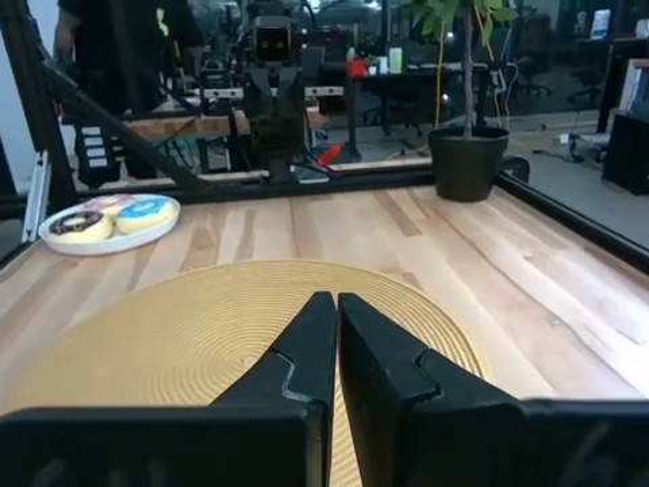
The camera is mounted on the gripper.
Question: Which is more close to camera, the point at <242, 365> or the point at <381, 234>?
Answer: The point at <242, 365>

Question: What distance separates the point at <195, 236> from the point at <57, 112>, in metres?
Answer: ~0.317 m

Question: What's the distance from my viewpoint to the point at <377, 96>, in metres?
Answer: ~4.979 m

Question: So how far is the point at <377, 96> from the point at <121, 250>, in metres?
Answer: ~4.799 m

